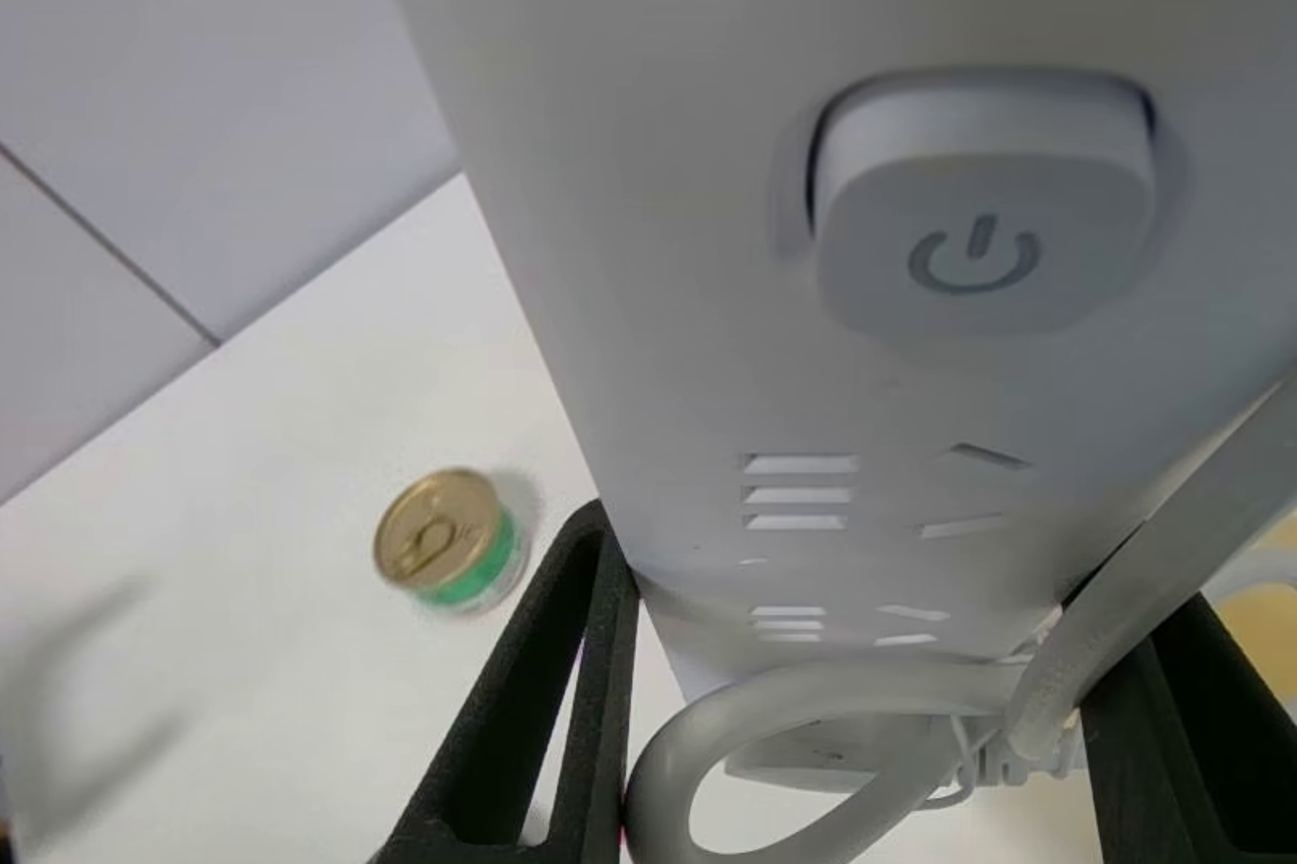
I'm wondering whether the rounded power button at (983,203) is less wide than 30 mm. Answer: yes
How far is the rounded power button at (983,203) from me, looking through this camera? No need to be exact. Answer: about 6 cm
